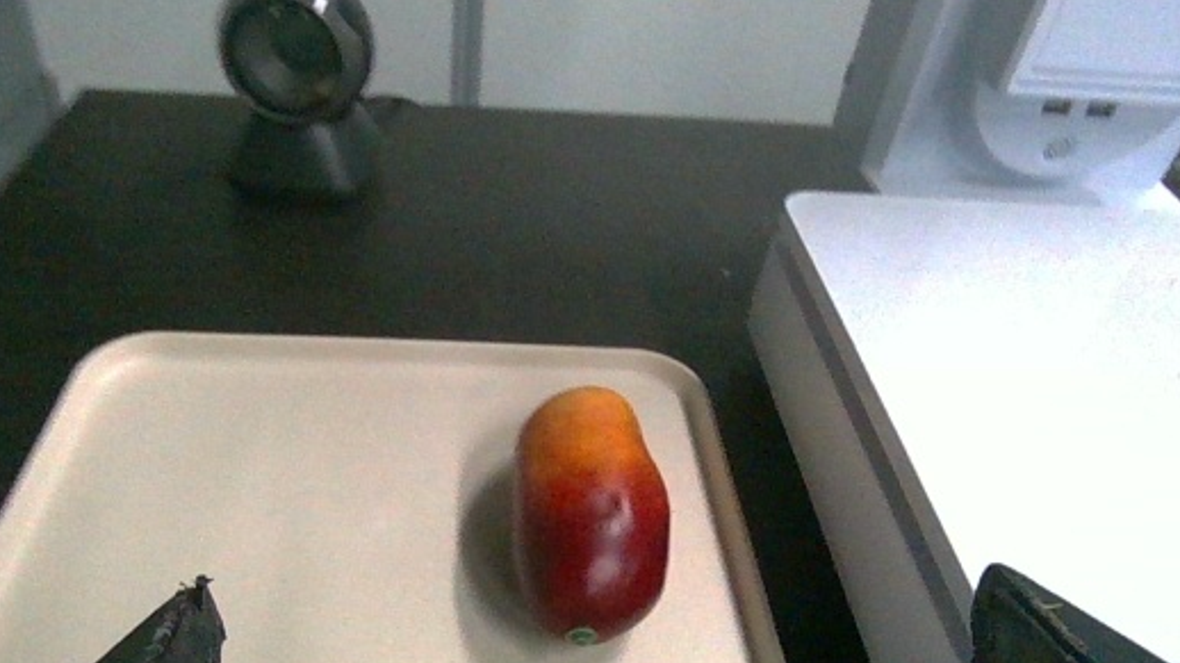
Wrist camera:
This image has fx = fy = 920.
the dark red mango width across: 6 centimetres
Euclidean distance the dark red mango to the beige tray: 16 centimetres
